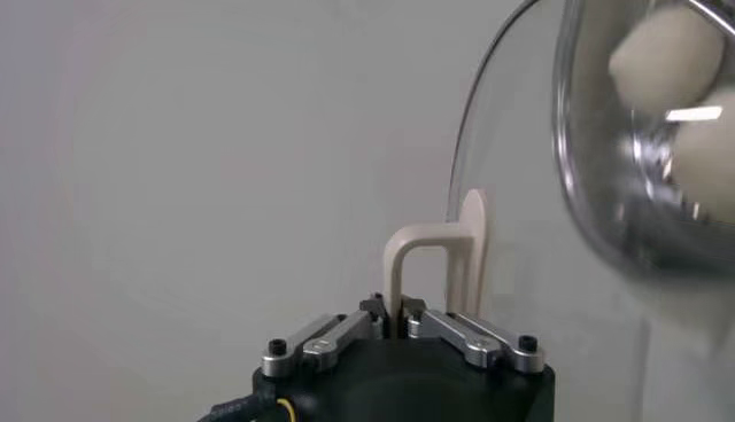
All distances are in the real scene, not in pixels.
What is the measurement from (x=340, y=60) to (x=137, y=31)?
319mm

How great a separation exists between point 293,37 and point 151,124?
0.864 feet

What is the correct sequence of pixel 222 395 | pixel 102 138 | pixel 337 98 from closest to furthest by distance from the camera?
pixel 337 98 → pixel 102 138 → pixel 222 395

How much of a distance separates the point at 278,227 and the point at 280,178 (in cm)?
7.6

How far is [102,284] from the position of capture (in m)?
0.628

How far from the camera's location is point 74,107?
586mm

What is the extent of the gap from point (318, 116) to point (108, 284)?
45.5cm

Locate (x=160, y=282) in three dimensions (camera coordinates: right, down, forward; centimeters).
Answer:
(-34.8, 11.2, 61.8)

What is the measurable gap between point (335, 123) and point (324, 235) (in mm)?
169

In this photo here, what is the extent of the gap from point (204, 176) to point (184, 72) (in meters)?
0.158

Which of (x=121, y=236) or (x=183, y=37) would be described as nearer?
(x=183, y=37)

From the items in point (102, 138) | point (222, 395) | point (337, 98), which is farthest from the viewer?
point (222, 395)

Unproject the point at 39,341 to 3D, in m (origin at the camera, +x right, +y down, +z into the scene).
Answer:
(-0.580, 0.221, 0.653)

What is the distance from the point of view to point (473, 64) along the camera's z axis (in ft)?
1.700

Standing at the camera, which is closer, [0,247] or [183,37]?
[183,37]

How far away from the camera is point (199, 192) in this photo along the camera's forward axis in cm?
59.4

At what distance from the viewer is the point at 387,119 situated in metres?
0.542

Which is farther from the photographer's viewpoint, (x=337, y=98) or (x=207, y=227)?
(x=207, y=227)

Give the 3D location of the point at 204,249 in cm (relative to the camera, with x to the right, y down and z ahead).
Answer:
(-26.7, 5.6, 60.3)

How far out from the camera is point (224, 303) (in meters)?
0.611

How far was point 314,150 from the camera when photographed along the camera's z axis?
1.841 feet

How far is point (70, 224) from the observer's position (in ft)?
2.019

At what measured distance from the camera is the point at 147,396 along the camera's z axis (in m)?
0.654
